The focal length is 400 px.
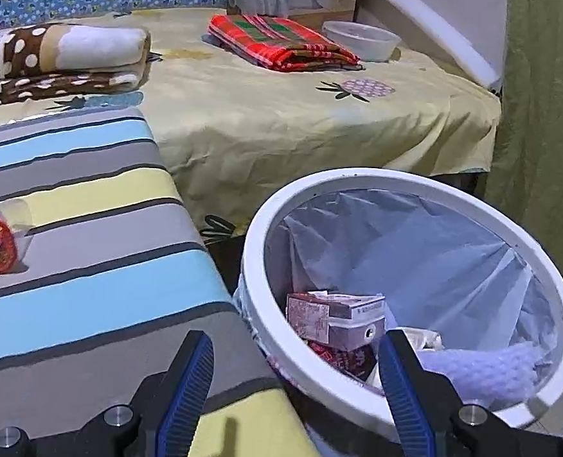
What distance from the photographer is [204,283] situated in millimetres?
220

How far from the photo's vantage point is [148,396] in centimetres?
8.6

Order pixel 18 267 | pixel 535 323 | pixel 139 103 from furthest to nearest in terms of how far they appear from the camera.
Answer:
pixel 139 103, pixel 535 323, pixel 18 267

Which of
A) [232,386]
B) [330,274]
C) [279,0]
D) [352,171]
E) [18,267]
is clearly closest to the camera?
[232,386]

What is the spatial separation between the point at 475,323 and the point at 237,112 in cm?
45.3

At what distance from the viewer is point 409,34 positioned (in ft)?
3.604

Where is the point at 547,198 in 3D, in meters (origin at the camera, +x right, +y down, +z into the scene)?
(0.666, -0.079, 0.834)

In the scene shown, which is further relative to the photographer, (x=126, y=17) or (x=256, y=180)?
(x=126, y=17)

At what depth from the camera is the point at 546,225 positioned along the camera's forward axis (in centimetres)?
85.0

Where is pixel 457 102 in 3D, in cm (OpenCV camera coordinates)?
(39.7, -28.9, 80.5)

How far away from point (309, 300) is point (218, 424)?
0.176 m

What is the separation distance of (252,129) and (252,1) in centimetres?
85.8

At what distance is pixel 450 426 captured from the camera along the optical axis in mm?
71

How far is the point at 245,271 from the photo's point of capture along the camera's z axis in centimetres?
22.4

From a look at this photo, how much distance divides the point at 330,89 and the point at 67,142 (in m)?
0.541

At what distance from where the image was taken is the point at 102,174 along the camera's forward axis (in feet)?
0.960

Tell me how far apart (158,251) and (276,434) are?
13.0 cm

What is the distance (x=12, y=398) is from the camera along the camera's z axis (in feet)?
0.468

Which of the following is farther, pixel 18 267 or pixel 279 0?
pixel 279 0

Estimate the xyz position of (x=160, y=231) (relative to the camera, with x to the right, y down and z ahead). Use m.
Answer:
(-0.079, 0.002, 0.249)

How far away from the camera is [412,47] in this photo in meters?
1.105

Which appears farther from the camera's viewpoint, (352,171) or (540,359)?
(352,171)

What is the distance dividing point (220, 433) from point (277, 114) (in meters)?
0.534
